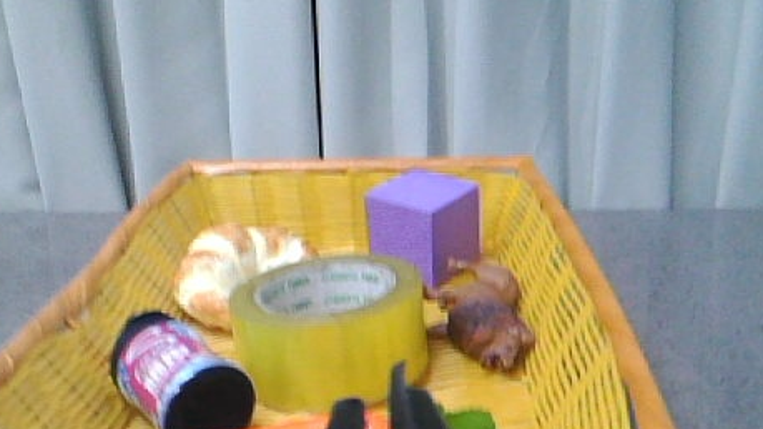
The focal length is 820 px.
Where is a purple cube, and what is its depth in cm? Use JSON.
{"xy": [424, 215], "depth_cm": 54.9}
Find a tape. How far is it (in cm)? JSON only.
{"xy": [324, 326], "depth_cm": 41.4}
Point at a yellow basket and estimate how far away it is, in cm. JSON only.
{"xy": [44, 428], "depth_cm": 37.2}
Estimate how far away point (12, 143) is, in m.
0.81
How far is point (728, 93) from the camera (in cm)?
74.7
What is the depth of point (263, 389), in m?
0.44
